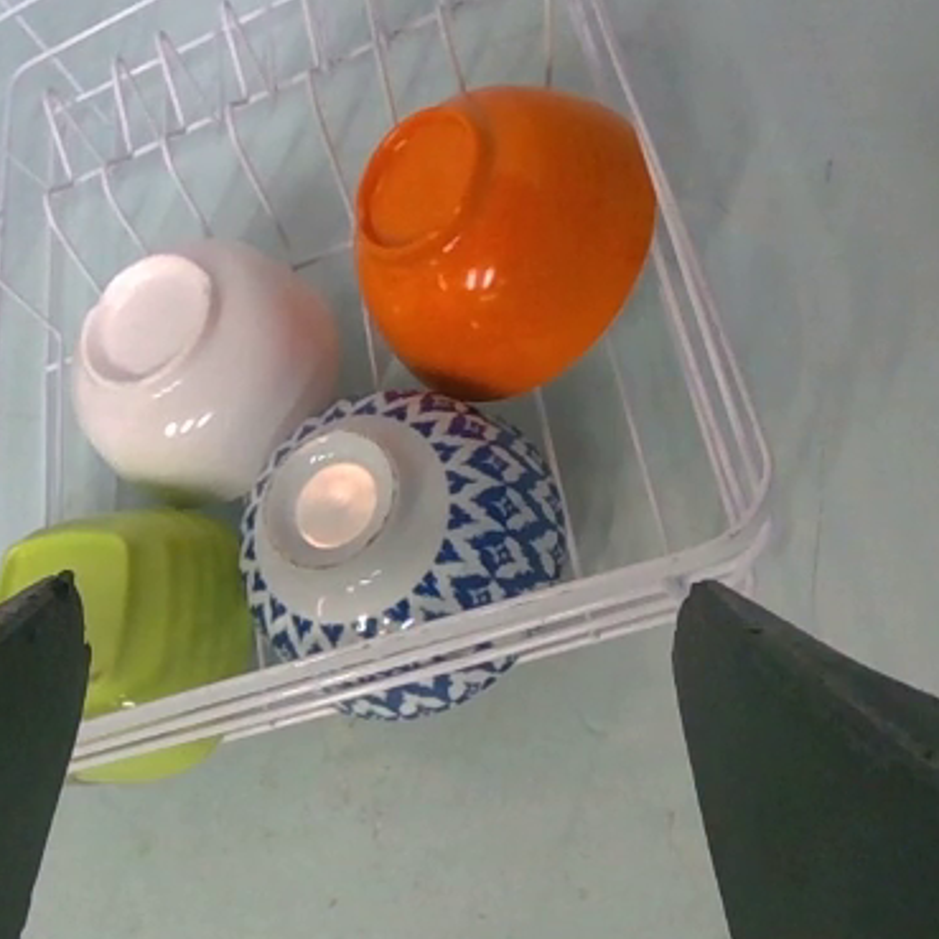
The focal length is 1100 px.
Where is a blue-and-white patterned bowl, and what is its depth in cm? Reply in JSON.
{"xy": [405, 515], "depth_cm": 33.4}
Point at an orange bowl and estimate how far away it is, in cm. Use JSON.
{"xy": [502, 192], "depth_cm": 34.7}
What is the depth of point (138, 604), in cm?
37.2
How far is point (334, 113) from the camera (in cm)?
53.0
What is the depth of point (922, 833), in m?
0.081
